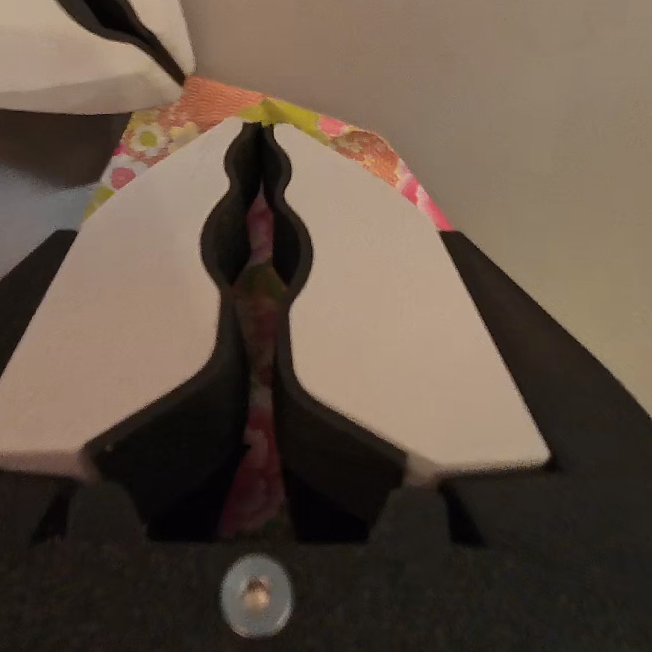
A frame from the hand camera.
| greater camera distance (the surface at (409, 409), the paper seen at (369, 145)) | the paper seen at (369, 145) |
